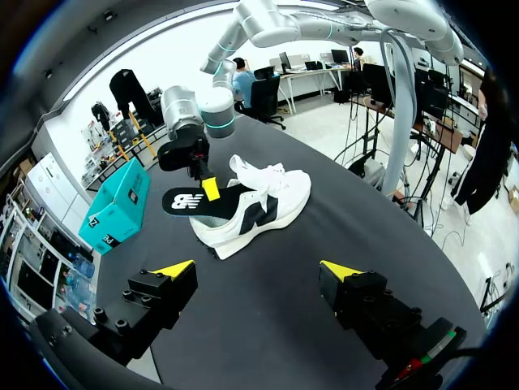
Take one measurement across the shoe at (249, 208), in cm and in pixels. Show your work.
Physical size ~ 24.7 cm
Opposite edges: (217, 254), (280, 164)
Size in pixels = sqrt((280 - 217)**2 + (254 - 164)**2) = 110 px
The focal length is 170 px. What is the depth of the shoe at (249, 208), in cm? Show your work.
Distance = focal length * physical size / size in pixels = 170 * 24.7 / 110 = 38.2 cm
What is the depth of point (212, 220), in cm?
35.8
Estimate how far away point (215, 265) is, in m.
0.35
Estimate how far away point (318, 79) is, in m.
3.27
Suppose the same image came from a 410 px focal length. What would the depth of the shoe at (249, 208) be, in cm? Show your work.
Distance = focal length * physical size / size in pixels = 410 * 24.7 / 110 = 92.1 cm
